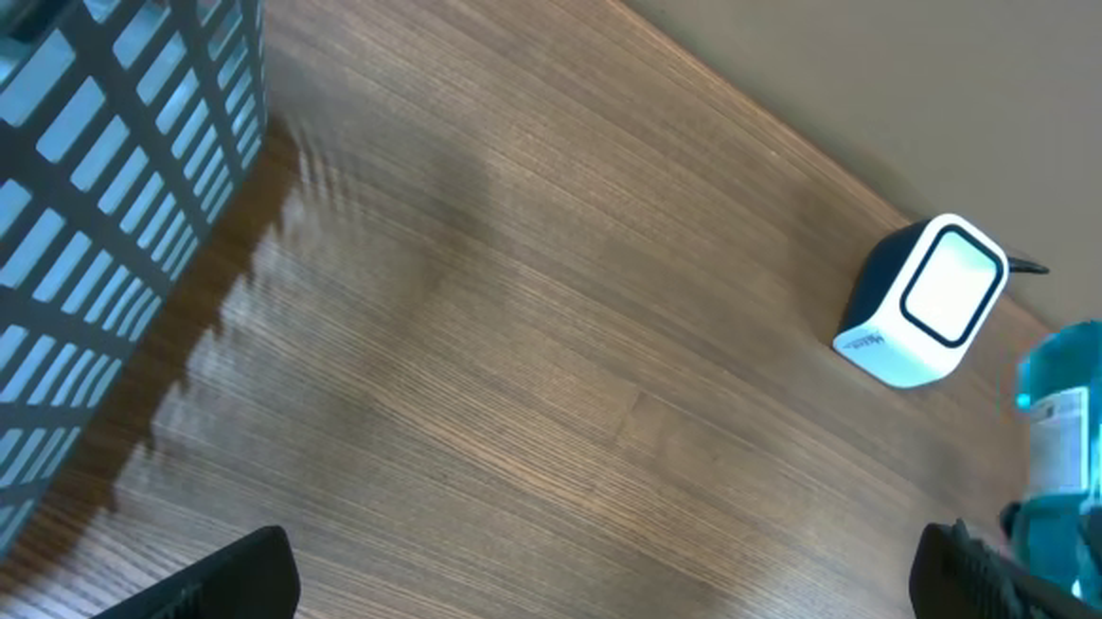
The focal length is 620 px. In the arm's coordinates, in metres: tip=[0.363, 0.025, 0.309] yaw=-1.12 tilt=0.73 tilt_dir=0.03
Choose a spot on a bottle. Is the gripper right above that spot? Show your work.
Bottle: at (1080, 426)
Going straight down, the gripper lands at: (430, 488)
Offset right in the image ≈ 0.301 m
Offset up in the image ≈ 0.036 m
Image right, in the arm's axes = (cos(yaw), sin(yaw)) = (cos(-1.12), sin(-1.12)) = (0.436, -0.900)
Image up, in the arm's axes = (-sin(yaw), cos(yaw)) = (0.900, 0.436)
Move = offset right · image right + offset up · image up = 0.301 · (0.436, -0.900) + 0.036 · (0.900, 0.436) = (0.164, -0.255) m
Goal = tip + move = (0.363, 0.025) + (0.164, -0.255) = (0.527, -0.230) m
Distance to move = √(0.164² + (-0.255)²) = 0.303 m
Lined up (within 0.02 m)? 0.303 ≥ 0.02, so no
